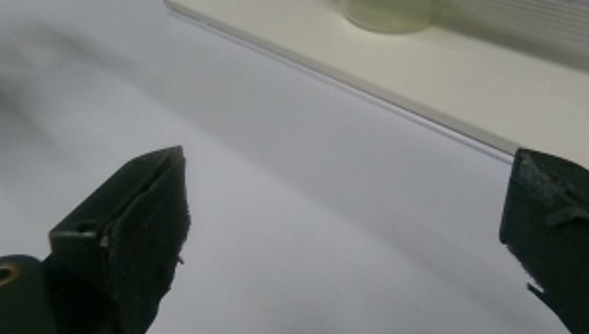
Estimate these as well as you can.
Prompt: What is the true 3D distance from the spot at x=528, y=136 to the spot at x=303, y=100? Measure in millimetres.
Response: 137 millimeters

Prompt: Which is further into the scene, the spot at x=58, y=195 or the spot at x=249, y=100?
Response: the spot at x=249, y=100

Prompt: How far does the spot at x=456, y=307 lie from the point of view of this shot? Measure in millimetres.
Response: 184 millimeters

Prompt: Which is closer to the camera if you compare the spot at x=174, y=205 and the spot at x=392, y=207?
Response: the spot at x=174, y=205

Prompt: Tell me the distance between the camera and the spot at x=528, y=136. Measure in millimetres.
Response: 225 millimeters

